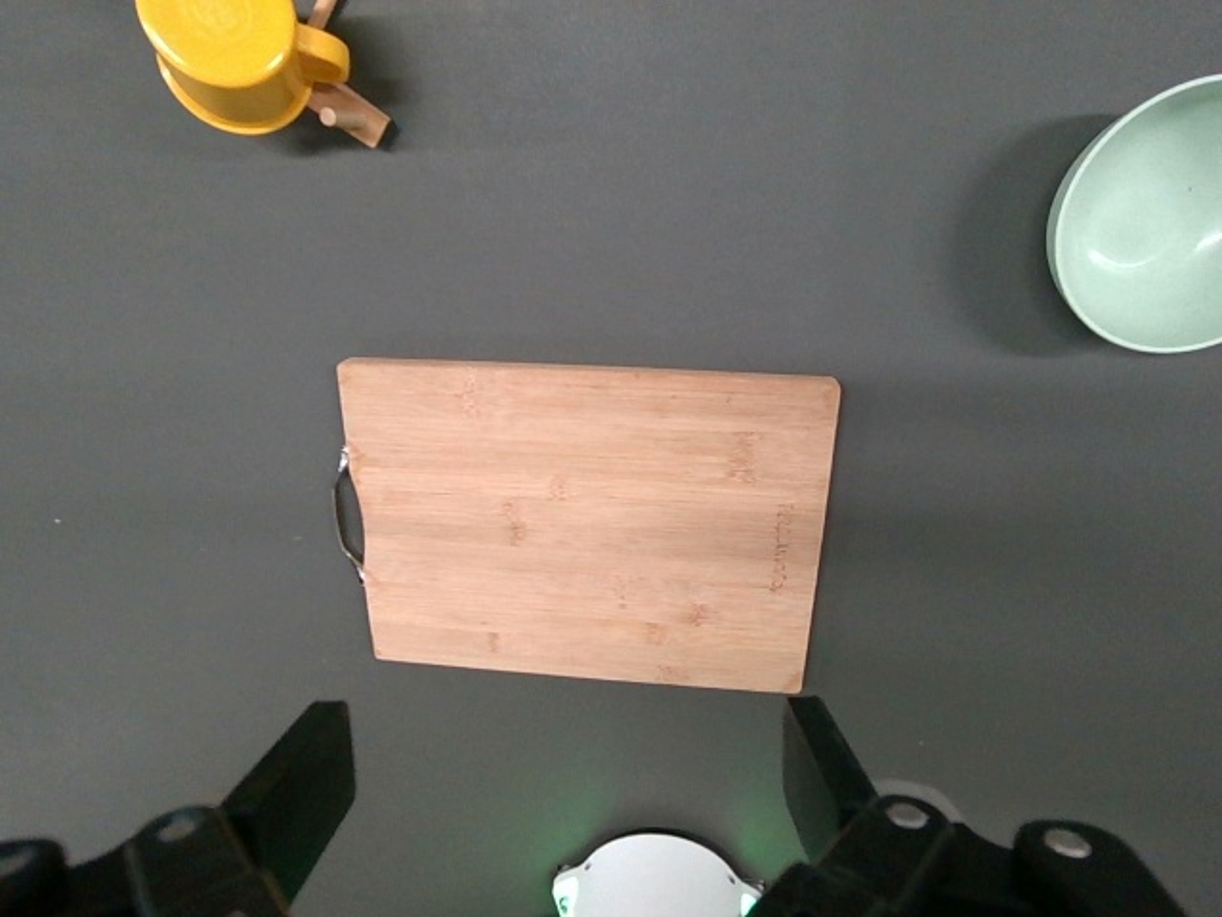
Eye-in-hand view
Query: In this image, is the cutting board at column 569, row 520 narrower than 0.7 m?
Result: Yep.
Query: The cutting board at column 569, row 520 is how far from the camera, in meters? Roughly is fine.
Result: Roughly 0.52 m.
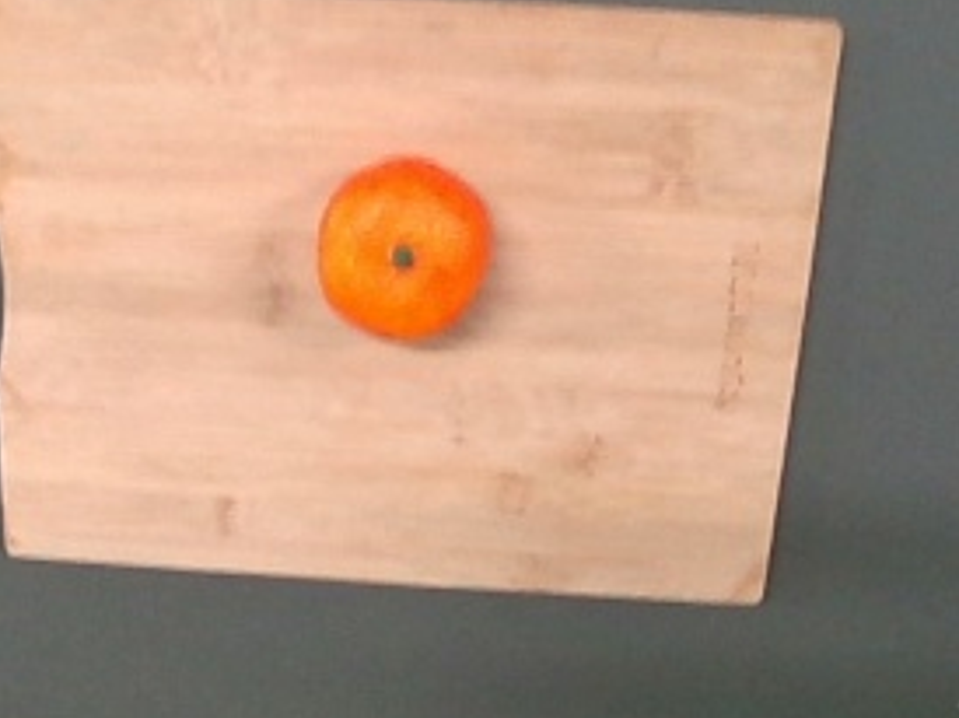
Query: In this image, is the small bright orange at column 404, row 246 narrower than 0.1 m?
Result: Yep.
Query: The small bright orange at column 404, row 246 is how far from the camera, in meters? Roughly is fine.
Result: Roughly 0.49 m.
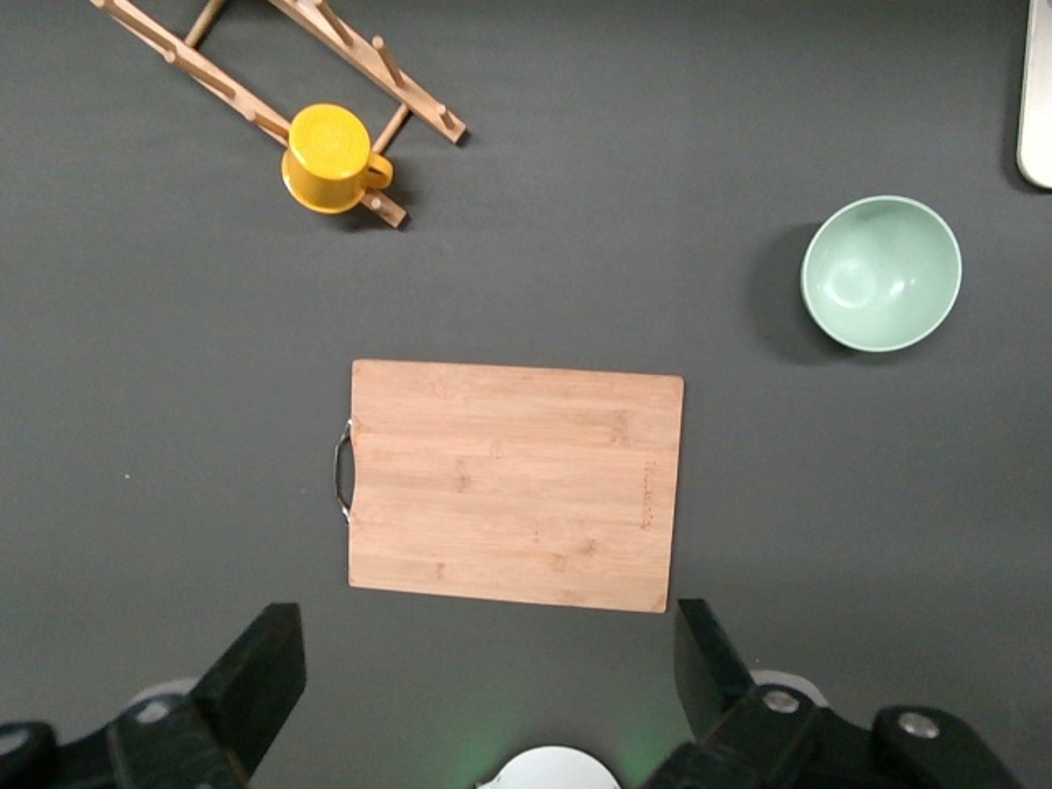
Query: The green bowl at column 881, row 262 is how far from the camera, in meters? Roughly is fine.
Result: Roughly 0.59 m.
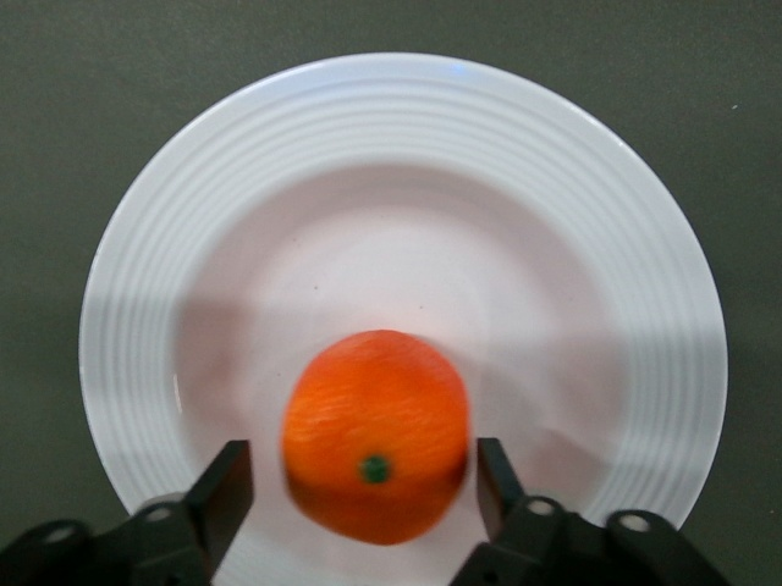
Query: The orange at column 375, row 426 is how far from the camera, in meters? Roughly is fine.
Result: Roughly 0.13 m.
